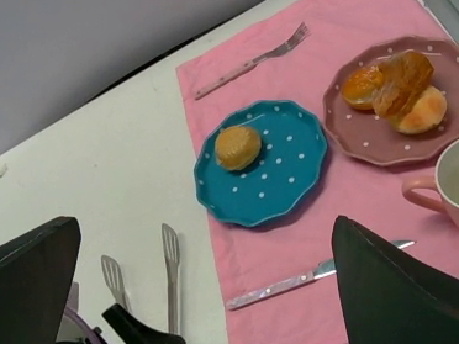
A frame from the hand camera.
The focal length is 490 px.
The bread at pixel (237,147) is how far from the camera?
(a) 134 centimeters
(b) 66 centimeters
b
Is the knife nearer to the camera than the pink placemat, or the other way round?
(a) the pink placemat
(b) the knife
b
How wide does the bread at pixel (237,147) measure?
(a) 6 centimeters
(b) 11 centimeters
a
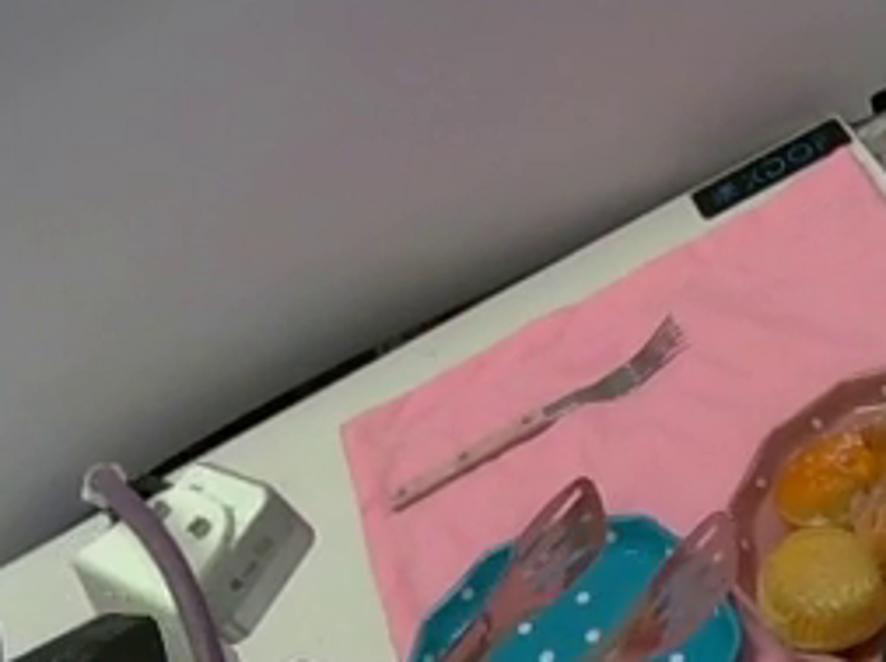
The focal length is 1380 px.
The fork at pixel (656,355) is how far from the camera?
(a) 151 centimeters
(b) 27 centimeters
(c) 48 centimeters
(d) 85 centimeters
d
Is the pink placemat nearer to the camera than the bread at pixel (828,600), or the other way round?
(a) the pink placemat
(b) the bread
b
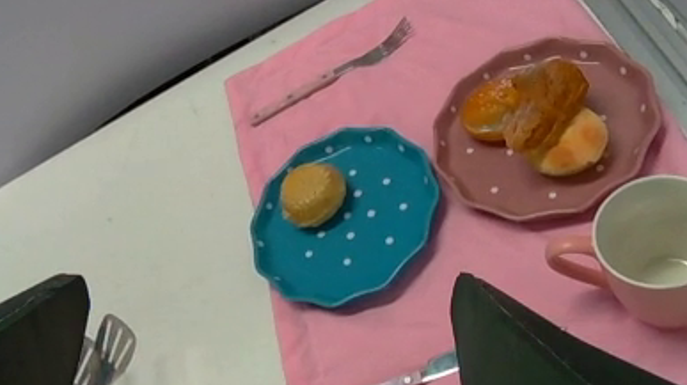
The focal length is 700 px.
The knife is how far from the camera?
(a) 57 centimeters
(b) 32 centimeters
a
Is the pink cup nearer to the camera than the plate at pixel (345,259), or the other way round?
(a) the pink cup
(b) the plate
a
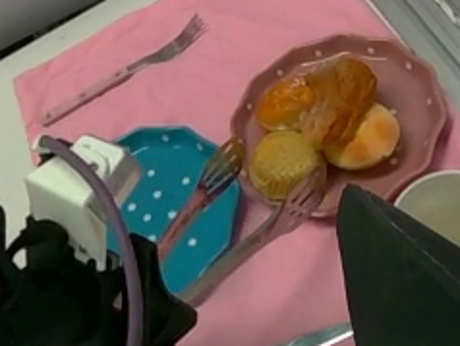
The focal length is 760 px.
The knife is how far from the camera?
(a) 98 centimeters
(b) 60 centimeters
b
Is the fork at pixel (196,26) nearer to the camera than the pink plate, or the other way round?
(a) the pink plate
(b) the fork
a
